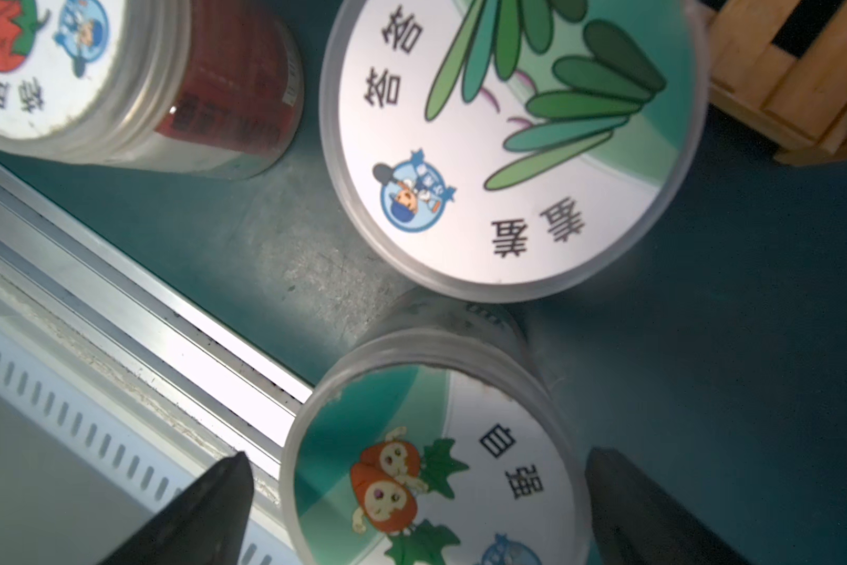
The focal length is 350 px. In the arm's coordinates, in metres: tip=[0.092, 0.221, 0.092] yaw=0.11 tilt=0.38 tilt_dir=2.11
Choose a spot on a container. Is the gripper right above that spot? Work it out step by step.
Container: pixel (434, 486)
Where the gripper would land: (410, 480)
Offset right in the picture ≈ 0.007 m
Offset up in the picture ≈ 0.004 m
Picture right, in the arm's axes = (cos(yaw), sin(yaw)) = (cos(0.11), sin(0.11)) = (0.994, 0.110)
Picture up, in the arm's axes = (-sin(yaw), cos(yaw)) = (-0.110, 0.994)
Move = offset right * picture right + offset up * picture up = 0.007 * (0.994, 0.110) + 0.004 * (-0.110, 0.994) = (0.007, 0.005) m
Target = tip + move = (0.092, 0.221) + (0.007, 0.005) = (0.099, 0.226) m
Length of the move = sqrt(0.007^2 + 0.005^2) = 0.009 m
Lined up (within 0.02 m)? 0.009 < 0.02, so yes
